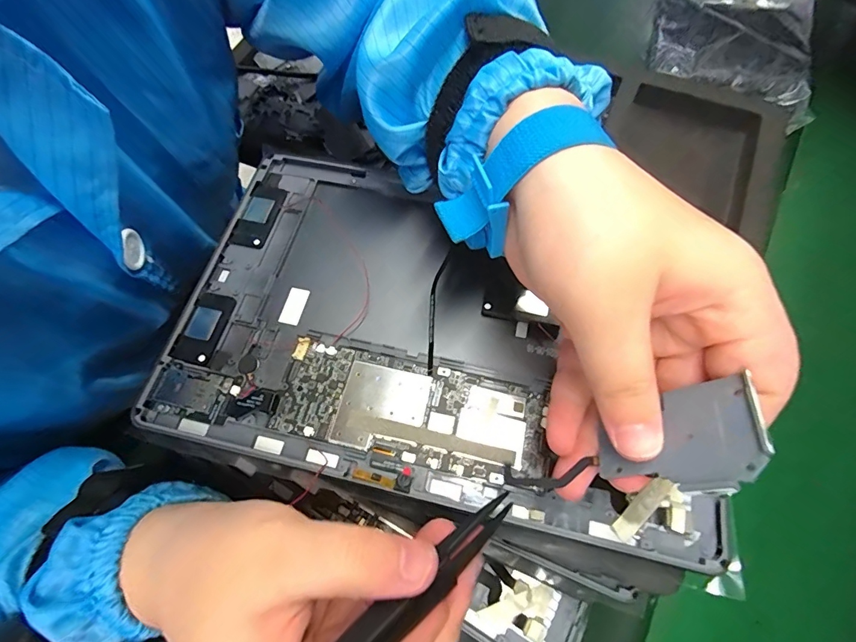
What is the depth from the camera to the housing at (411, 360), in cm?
21.1
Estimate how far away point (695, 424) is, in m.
0.131
